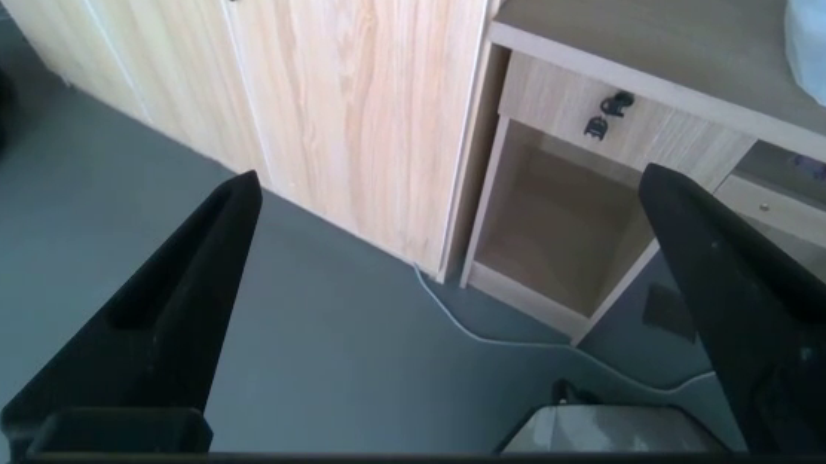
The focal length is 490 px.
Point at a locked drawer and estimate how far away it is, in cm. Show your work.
Pixel: (553, 98)
Edge pixels: (505, 83), (731, 167)
Apparent size = √((731 - 505)² + (167 - 83)²) = 241 px
Physical size ≈ 29.2 cm
Distance from the camera = focal length · physical size / apparent size = 490 · 29.2 / 241 = 59.4 cm
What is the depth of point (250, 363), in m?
1.05
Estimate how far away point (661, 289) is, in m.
1.14
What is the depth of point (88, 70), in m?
1.23
